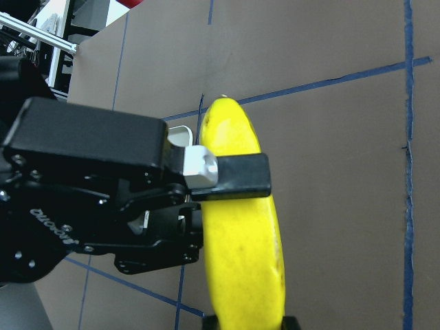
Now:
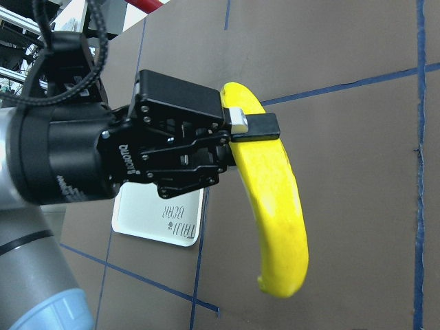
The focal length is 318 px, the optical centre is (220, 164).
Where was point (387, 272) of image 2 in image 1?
[376, 274]
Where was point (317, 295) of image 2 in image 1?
[305, 299]
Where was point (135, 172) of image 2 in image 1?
moved
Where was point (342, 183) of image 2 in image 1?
[329, 182]
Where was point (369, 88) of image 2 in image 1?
[356, 83]
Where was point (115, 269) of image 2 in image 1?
[98, 273]
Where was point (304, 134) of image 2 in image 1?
[290, 131]
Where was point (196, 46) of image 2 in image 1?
[180, 41]
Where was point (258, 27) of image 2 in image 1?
[243, 22]
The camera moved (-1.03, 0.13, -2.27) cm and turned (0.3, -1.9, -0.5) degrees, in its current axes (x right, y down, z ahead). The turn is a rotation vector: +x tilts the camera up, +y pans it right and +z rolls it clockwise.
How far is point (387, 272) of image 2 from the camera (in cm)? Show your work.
Match in image 1: (376, 274)
Lens distortion: small
Corrected for the turn = (376, 274) rotated by (-0.3, 1.9, 0.5) degrees = (389, 279)
Shift in y = 279 - 272 = 7 px, too small to triangulate
Estimated depth ~ 41.1 cm
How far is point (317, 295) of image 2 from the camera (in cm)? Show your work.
Match in image 1: (305, 299)
Lens distortion: small
Corrected for the turn = (305, 299) rotated by (-0.3, 1.9, 0.5) degrees = (315, 303)
Shift in y = 303 - 295 = 8 px, too small to triangulate
Estimated depth ~ 47.0 cm
